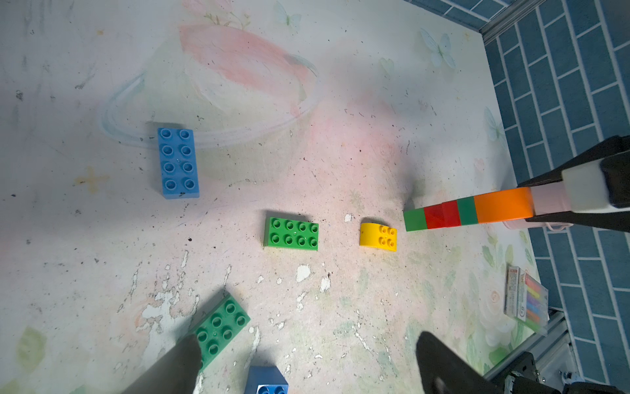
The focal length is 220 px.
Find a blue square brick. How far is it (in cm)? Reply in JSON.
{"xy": [176, 141], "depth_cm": 22.0}
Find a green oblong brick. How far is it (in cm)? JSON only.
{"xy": [414, 216], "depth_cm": 34.9}
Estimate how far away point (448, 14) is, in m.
0.554
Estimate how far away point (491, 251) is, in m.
0.469
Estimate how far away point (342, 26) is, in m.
0.372
